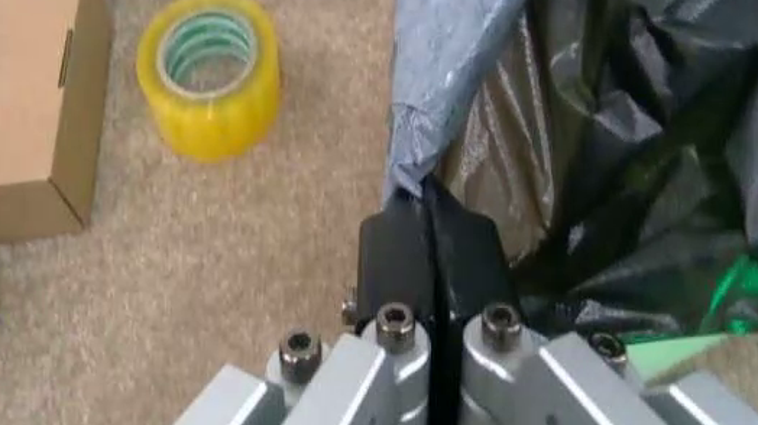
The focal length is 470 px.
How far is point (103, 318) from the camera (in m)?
0.348
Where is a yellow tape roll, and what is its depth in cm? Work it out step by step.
Pixel: (209, 125)
Opposite edges: (141, 84), (278, 67)
Span in the image = sqrt((278 - 141)^2 + (84 - 67)^2) = 138 px
True span: about 11.6 cm
Depth = focal length * true span / span in the image = 470 * 11.6 / 138 = 39.5 cm
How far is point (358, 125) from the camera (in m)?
0.451
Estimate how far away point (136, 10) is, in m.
0.486
